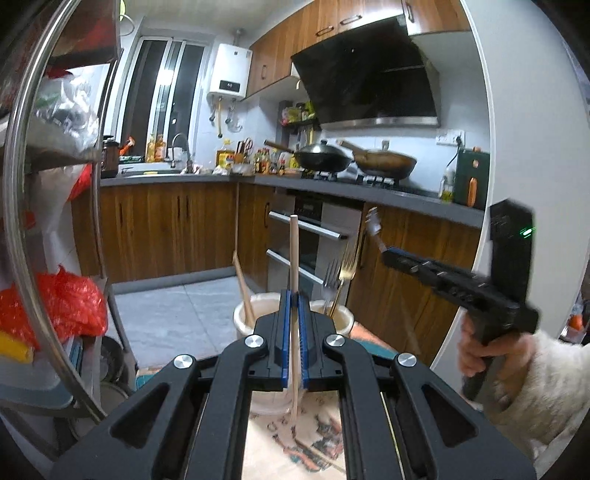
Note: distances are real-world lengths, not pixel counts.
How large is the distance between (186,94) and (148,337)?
2069 millimetres

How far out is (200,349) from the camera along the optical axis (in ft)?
3.189

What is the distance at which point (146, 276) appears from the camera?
1.335m

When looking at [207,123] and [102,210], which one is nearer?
[102,210]

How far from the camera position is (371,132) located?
1.281 metres

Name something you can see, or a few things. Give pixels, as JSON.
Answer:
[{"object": "chopstick", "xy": [294, 259]}, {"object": "worktop", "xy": [295, 447]}, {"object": "spatula", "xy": [242, 281]}, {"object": "holder", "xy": [254, 314]}]

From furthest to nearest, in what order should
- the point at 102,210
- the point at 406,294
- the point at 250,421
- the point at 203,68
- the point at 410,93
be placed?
1. the point at 203,68
2. the point at 102,210
3. the point at 410,93
4. the point at 406,294
5. the point at 250,421

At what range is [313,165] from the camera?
1.260m

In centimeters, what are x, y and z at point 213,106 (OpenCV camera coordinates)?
(-72.6, -124.8, 173.9)

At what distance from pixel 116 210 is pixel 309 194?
1.183 m

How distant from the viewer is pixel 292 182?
103.2 cm

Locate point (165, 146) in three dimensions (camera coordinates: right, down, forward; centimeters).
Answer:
(-113.4, -84.9, 166.4)

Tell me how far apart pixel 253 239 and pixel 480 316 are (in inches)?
55.16

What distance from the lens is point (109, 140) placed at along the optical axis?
103.3 centimetres

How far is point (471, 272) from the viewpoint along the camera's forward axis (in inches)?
7.66

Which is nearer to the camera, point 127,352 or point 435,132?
point 127,352

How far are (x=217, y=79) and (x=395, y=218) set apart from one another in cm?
187.5

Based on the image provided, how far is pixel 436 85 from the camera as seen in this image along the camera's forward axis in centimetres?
79.8
